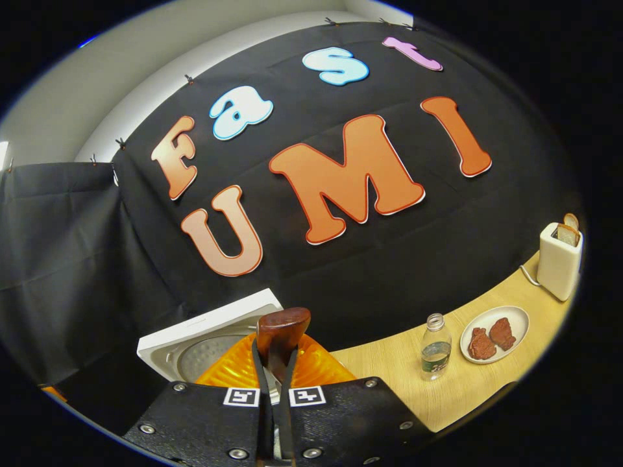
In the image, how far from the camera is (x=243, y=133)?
1.837 ft

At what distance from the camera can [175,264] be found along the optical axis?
2.332 ft

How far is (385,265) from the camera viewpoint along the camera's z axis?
0.56 meters

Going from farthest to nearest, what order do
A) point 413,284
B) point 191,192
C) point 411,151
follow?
point 191,192, point 413,284, point 411,151

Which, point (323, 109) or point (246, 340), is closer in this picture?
point (246, 340)

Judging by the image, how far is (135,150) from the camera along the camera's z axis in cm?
65.7

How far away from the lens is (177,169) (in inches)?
24.65

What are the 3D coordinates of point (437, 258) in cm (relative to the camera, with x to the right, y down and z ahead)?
(37.4, 7.7, 52.7)

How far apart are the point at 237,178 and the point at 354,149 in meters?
0.36

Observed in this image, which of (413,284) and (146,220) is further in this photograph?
(146,220)

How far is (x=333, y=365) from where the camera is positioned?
0.267 feet

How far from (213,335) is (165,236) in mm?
713

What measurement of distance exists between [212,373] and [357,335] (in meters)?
0.66

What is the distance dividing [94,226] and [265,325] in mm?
963

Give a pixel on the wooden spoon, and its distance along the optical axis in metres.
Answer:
(280, 334), 0.088 metres

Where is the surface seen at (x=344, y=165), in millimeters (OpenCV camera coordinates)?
(95, -205, 525)

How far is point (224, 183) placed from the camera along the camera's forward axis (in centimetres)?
60.0

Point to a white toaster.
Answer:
(559, 263)

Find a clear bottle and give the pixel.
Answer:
(435, 347)

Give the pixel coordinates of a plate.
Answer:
(513,318)

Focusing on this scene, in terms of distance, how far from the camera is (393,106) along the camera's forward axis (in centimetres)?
46.6
